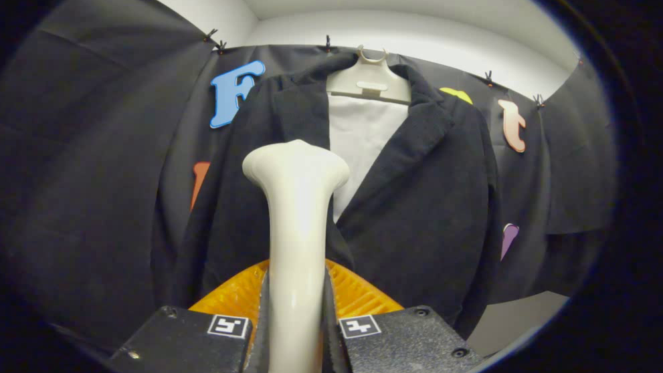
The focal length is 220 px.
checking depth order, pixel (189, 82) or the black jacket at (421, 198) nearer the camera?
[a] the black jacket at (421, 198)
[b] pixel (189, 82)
a

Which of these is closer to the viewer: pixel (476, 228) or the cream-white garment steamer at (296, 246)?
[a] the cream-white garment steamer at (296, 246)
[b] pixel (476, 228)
a

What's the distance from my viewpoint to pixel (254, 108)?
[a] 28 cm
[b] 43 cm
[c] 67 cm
a

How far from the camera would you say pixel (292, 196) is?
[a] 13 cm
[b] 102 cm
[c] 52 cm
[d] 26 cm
a

